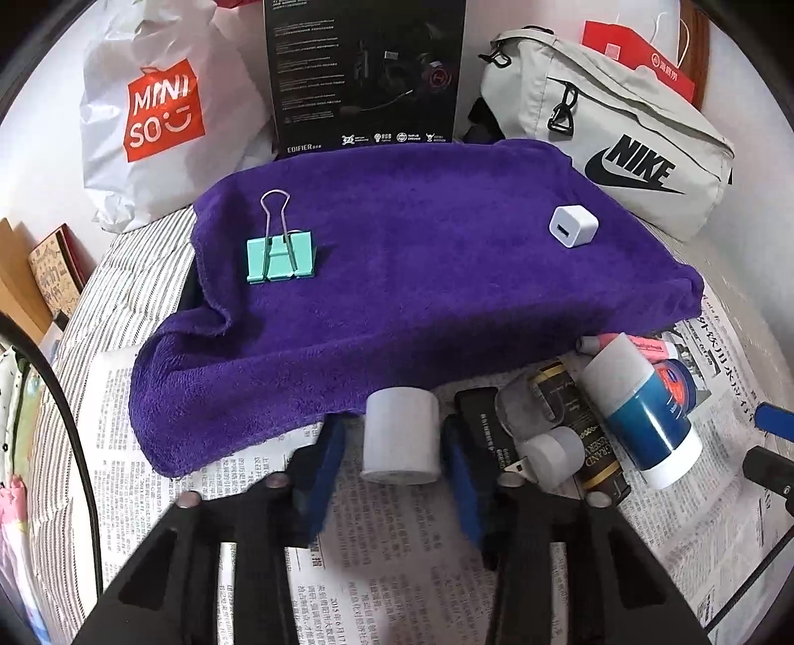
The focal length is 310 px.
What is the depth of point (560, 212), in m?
0.19
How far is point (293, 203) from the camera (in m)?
0.22
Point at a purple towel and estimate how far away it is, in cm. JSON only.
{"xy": [442, 278], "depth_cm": 17.2}
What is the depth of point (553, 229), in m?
0.20
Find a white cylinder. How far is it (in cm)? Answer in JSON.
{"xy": [401, 421], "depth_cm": 10.3}
